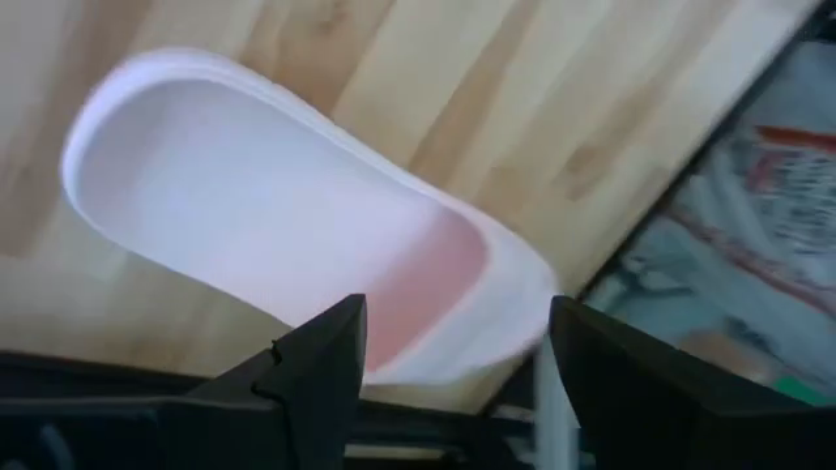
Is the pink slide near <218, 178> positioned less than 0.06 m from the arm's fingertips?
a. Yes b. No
b
